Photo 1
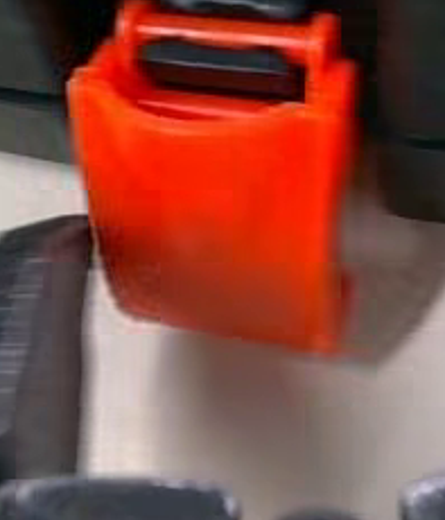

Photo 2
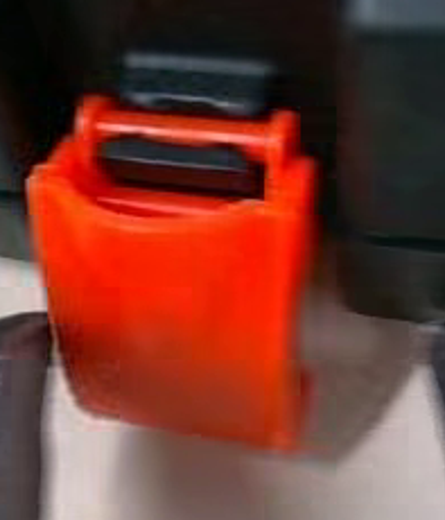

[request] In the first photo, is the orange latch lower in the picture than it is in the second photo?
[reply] no
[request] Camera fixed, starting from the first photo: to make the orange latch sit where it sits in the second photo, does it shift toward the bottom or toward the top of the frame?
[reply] toward the bottom
